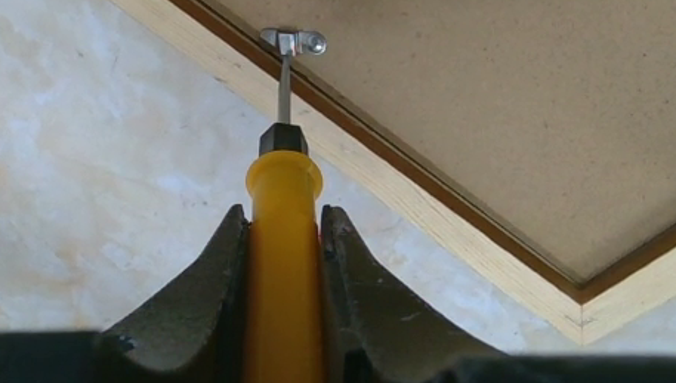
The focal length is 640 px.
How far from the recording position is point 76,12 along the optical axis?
0.780ft

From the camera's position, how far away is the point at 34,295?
14.00 inches

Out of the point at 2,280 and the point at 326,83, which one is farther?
the point at 2,280

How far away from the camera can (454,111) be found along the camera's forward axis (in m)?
0.21

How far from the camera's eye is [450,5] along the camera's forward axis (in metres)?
0.19

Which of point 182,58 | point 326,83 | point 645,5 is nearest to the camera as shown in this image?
point 645,5

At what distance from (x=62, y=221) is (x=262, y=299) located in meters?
0.23

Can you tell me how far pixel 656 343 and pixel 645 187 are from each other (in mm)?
77

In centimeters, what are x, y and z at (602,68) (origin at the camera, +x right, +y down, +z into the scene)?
(7.5, -3.5, 18.6)

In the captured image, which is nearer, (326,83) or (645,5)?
(645,5)

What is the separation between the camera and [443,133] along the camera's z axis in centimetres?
21.3

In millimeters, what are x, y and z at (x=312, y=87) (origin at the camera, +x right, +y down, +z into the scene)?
(-9, -35, 216)

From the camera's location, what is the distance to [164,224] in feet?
0.95

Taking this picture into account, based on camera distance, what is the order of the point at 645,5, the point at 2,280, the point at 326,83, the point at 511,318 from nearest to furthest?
1. the point at 645,5
2. the point at 326,83
3. the point at 511,318
4. the point at 2,280

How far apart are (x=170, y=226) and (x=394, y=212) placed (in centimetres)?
10.7

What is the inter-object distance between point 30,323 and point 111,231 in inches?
4.59

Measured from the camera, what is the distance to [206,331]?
0.08m

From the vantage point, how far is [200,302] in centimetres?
9.3

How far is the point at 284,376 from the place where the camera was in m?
0.10

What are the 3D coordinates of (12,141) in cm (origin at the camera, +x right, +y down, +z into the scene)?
(-15.4, -2.3, 29.0)

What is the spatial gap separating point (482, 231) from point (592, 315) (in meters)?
0.05

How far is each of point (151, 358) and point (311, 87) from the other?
6.17 inches
